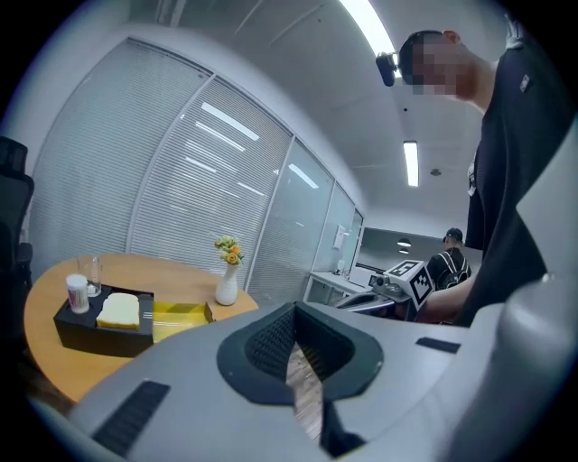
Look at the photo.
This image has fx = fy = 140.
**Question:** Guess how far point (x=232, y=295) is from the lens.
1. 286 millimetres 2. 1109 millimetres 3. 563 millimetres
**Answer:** 3. 563 millimetres

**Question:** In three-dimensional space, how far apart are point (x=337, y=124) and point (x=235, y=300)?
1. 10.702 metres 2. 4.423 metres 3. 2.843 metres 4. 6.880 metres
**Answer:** 3. 2.843 metres

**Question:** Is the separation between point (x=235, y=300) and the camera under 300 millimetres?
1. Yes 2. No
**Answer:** 2. No

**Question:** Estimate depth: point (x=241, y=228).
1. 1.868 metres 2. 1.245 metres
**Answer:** 2. 1.245 metres

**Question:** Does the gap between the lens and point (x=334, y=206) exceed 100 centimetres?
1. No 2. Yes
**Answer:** 2. Yes

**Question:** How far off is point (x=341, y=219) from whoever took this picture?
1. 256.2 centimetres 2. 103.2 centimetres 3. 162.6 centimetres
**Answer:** 1. 256.2 centimetres

